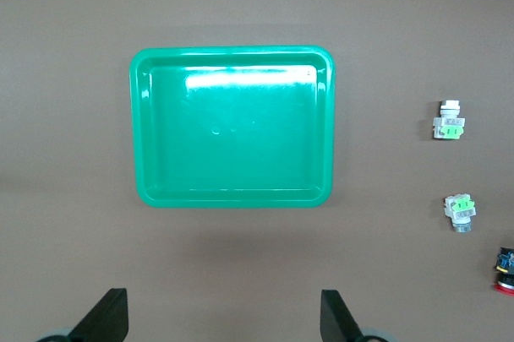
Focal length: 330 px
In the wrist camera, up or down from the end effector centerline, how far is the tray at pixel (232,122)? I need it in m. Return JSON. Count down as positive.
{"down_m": -0.114}
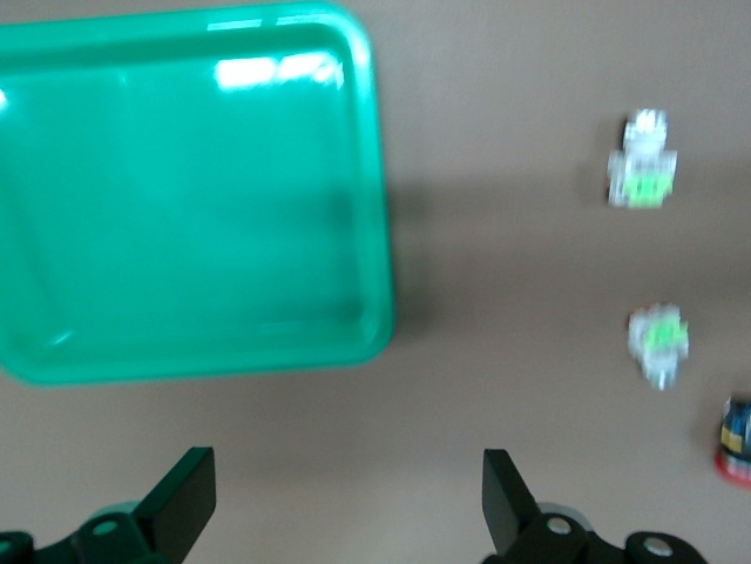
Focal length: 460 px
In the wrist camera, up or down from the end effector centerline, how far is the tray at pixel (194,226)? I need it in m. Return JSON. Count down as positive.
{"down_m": -0.093}
